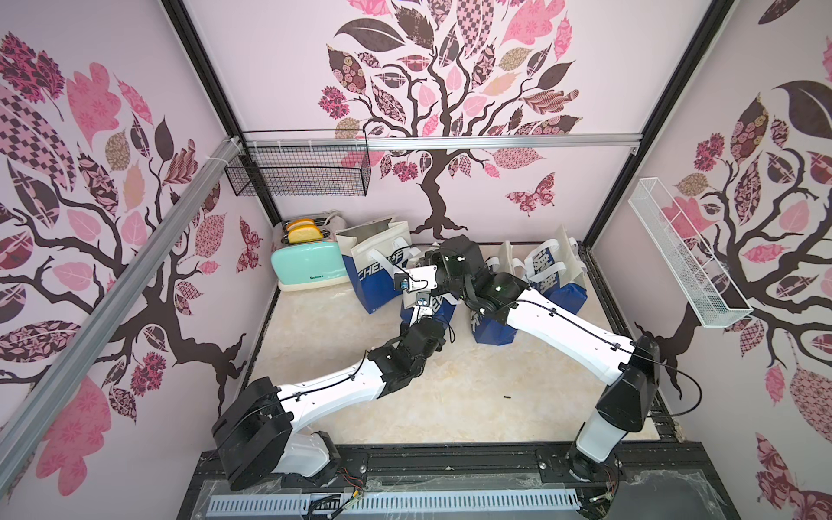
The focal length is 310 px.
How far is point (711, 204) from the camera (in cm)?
73.7
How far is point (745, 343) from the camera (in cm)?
67.1
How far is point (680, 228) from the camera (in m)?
0.830
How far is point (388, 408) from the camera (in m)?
0.847
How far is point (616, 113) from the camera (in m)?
0.902
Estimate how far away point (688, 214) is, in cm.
80.4
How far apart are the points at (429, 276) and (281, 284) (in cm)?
64.9
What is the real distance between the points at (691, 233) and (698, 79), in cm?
38.3
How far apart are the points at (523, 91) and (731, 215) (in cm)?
57.2
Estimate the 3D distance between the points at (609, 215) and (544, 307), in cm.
82.7
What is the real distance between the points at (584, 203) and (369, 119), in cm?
81.1
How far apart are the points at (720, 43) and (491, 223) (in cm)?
73.9
